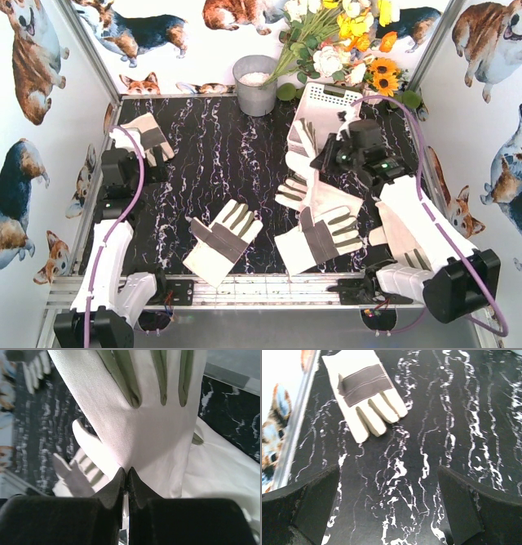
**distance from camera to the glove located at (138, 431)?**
about 4.8 inches

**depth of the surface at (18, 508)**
about 1.3 inches

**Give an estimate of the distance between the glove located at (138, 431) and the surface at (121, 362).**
about 1.9 inches

